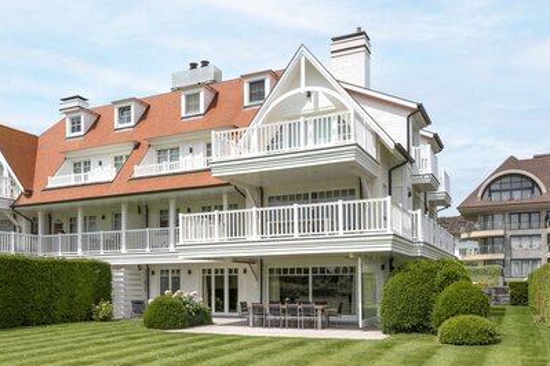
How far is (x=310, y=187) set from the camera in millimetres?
25810

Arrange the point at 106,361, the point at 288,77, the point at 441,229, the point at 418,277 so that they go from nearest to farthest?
1. the point at 106,361
2. the point at 418,277
3. the point at 288,77
4. the point at 441,229

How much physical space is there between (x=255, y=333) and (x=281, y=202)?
22.3 feet

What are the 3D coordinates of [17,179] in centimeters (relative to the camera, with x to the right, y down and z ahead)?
(-1276, -16, 3349)

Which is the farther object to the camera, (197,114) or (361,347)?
(197,114)

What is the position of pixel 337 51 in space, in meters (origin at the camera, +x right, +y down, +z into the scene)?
(2.58, -5.49, 28.52)

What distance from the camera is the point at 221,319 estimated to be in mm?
26864

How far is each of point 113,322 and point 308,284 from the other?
7.69 metres

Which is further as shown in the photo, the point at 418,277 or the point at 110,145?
the point at 110,145

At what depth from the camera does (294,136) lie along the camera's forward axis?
23.3m

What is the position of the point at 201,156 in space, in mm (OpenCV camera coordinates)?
(-3107, -1144, 29055)

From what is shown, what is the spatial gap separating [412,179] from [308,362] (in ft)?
48.5

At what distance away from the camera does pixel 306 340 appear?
738 inches

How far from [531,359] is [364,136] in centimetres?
1020

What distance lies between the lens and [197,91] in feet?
103

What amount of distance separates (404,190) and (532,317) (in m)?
8.15

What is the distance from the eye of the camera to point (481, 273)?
63.5m

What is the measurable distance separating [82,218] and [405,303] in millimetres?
17340

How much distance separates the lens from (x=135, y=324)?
25.3 m

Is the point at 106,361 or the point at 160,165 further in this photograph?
the point at 160,165

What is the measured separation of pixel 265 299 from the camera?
86.3 ft

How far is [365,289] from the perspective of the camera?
77.8 feet

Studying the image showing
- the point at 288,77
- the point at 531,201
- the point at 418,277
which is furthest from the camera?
the point at 531,201
